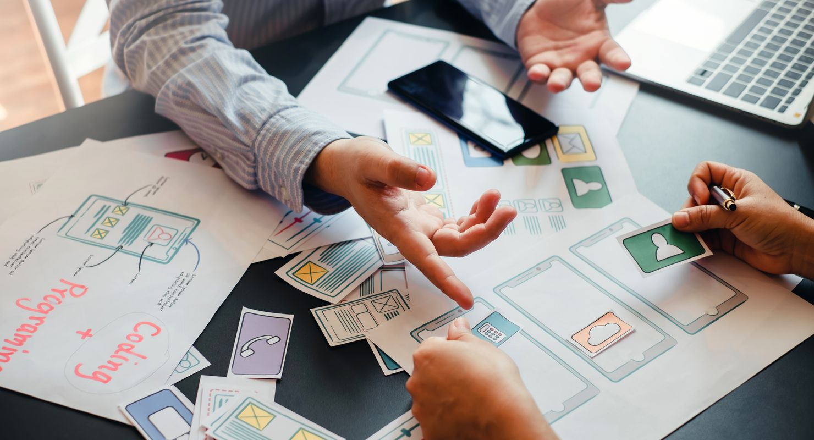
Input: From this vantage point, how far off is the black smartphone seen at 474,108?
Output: 675 millimeters
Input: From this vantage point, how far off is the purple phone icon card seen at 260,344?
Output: 502 millimeters
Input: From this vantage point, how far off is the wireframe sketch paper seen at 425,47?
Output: 757 millimeters
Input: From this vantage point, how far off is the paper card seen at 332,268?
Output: 549 millimeters
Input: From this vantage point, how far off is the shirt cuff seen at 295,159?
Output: 588 millimeters
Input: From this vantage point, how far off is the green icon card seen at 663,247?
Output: 552 millimeters
